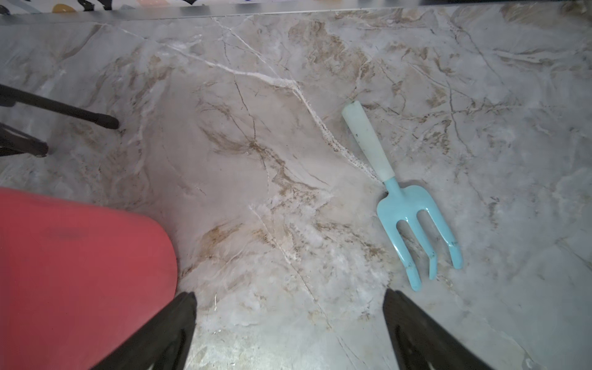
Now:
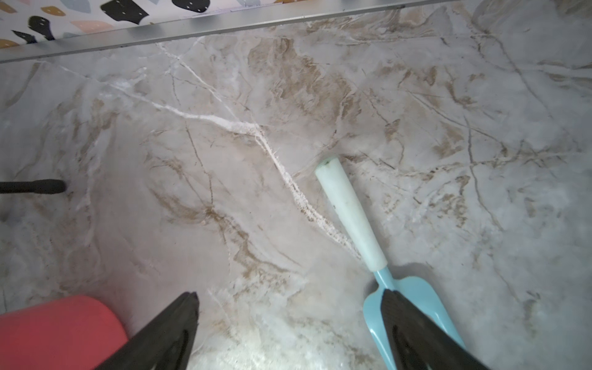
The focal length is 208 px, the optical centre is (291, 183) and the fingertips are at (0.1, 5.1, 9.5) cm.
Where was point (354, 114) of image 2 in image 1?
[369, 76]
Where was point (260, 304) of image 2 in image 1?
[293, 215]
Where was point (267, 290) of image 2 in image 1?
[299, 204]
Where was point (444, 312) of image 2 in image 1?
[437, 210]
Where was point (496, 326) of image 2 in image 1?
[471, 222]
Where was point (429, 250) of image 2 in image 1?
[424, 171]
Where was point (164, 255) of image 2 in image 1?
[210, 179]
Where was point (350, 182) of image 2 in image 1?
[368, 119]
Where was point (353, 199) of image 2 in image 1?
[371, 128]
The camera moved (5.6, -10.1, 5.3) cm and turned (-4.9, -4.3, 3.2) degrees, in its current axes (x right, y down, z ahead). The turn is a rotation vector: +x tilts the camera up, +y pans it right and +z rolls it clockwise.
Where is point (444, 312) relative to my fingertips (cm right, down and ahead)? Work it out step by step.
Match in image 1: (437, 210)
Lens distortion: small
Corrected for the turn = (437, 210) rotated by (4.9, 4.3, -3.2) degrees = (462, 184)
Disparity in y = 184 − 312 = -128 px
Pixels from centre = 184 − 183 = 1 px
Depth = (focal length × move down − pixels from centre × move ahead) / disparity = (208 × (-10.1) − 1 × 5.3) / (-128) = (-2100.8 − 5.3) / (-128) = -2106.1 / (-128) = 16.5 cm
Right of the camera ≈ 12.2 cm
Down from the camera ≈ 9.6 cm
Offset = (right, down, depth) − fingertips = (12.2, 9.6, 16.5) − (0.1, 5.1, 9.5) = (12.1, 4.5, 7.0) cm
If I closed now, would that point be between the fingertips? no
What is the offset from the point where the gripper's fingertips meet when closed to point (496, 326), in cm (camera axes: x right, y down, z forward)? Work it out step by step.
Match in image 1: (471, 222)
Lens distortion: small
Corrected for the turn = (471, 222) rotated by (4.9, 4.3, -3.2) degrees = (500, 195)
Disparity in y = 195 − 326 = -131 px
Pixels from centre = 195 − 183 = 12 px
Depth = (focal length × move down − pixels from centre × move ahead) / disparity = (208 × (-10.1) − 12 × 5.3) / (-131) = (-2100.8 − 63.6) / (-131) = -2164.4 / (-131) = 16.5 cm
Right of the camera ≈ 16.4 cm
Down from the camera ≈ 10.6 cm
Offset = (right, down, depth) − fingertips = (16.4, 10.6, 16.5) − (0.1, 5.1, 9.5) = (16.3, 5.5, 7.0) cm
If I closed now, would that point be between the fingertips? no
